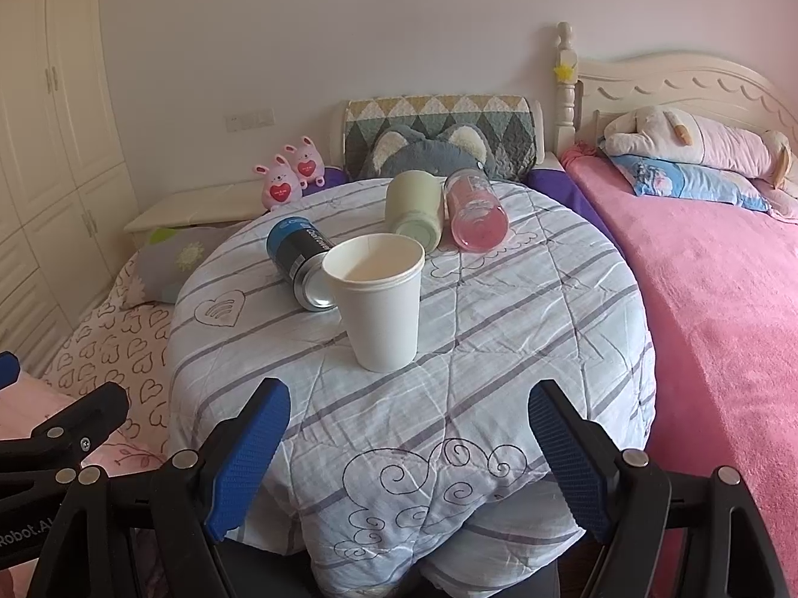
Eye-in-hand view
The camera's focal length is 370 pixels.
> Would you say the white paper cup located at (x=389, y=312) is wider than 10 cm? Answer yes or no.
no
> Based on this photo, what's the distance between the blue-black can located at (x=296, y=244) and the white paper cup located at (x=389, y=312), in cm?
15.5 cm
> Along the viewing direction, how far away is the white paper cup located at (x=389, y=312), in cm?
25.4 cm
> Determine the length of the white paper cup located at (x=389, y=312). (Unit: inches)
4.2 in
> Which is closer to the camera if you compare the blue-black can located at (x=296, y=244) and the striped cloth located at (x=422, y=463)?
the striped cloth
